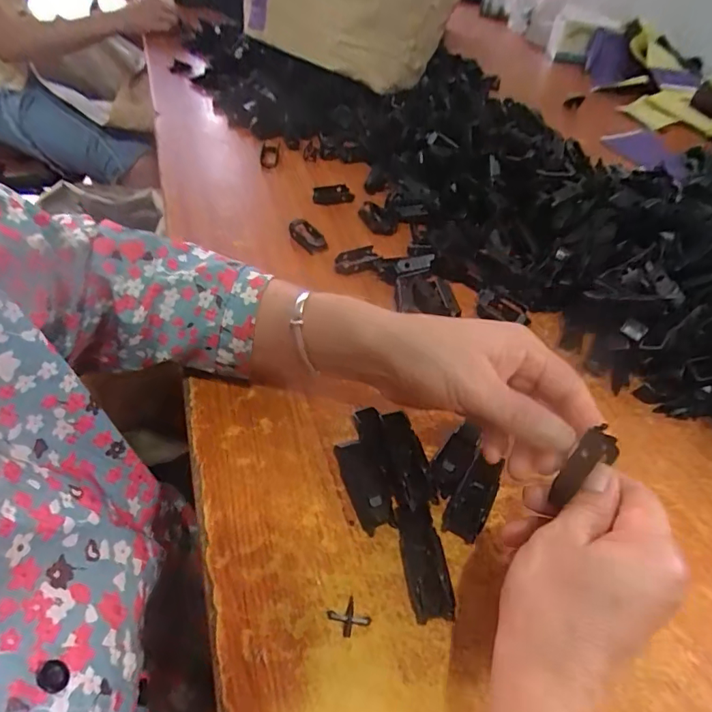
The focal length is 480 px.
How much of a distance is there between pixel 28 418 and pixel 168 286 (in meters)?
0.114

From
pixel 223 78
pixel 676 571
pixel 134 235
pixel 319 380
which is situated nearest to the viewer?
pixel 676 571

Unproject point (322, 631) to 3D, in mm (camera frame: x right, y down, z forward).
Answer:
(-18, 152, 266)

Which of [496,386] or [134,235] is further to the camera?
[134,235]

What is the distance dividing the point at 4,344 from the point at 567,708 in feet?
0.949

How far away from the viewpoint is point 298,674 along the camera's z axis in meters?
0.251

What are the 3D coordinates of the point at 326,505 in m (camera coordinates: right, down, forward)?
(-0.019, 0.098, 0.314)

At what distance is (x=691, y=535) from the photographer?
322 millimetres

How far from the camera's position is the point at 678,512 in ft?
1.091

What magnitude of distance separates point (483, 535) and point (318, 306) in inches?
7.15

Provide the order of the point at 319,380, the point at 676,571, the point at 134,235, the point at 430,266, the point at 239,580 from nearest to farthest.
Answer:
the point at 676,571 → the point at 239,580 → the point at 134,235 → the point at 319,380 → the point at 430,266

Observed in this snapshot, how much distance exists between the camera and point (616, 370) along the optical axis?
407mm

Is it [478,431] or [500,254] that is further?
[500,254]

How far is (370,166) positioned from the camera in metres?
0.636

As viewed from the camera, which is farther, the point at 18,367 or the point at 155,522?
the point at 155,522

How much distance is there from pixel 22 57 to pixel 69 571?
1.144 metres

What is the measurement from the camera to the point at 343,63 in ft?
2.276

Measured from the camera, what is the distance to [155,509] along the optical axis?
32.9 cm

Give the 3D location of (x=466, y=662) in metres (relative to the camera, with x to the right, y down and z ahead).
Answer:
(0.060, 0.167, 0.261)

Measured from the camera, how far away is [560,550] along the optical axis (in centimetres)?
22.1

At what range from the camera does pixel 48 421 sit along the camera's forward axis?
258mm

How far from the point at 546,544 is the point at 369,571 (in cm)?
11.0

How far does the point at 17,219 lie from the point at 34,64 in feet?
3.262
